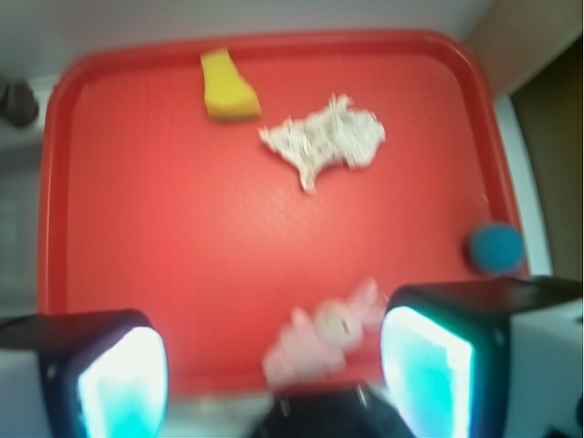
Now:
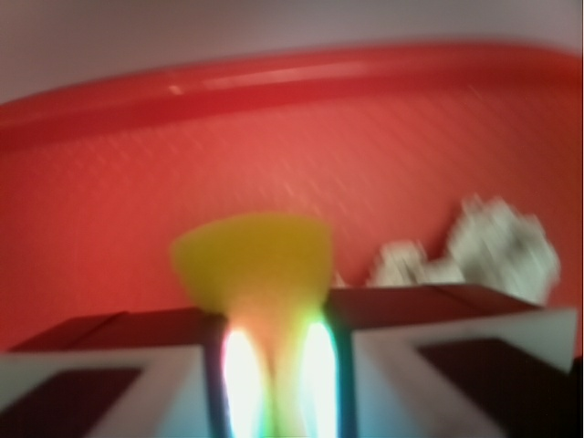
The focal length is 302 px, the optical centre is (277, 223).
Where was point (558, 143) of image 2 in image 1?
[385, 79]
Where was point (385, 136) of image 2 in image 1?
[292, 74]
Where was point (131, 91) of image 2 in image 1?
[176, 50]
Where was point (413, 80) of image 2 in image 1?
[305, 50]
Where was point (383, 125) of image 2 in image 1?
[291, 70]
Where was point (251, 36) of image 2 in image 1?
[231, 31]
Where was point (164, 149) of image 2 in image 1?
[188, 77]
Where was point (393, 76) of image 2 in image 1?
[295, 48]
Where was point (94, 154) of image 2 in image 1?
[153, 79]
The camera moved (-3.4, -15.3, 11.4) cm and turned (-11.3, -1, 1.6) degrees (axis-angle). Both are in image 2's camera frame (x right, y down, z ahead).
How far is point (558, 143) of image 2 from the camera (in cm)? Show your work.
Same point in image 1: (385, 79)
Lens distortion: too large to triangulate
Depth ≈ 13.3 cm
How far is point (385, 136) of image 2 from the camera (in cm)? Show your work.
Same point in image 1: (292, 74)
Lens distortion: small
Corrected for the turn = (292, 74) rotated by (11.3, 1, -1.6) degrees = (294, -10)
Parallax in y = -10 − 136 = -146 px
Pixels from centre = -10 − 223 = -233 px
Depth = (focal length × move down − pixels from centre × move ahead) / parallax = (302 × (-15.3) − (-233) × 11.4) / (-146) = (-4620.6 − (-2656.2)) / (-146) = -1964.4 / (-146) = 13.5 cm
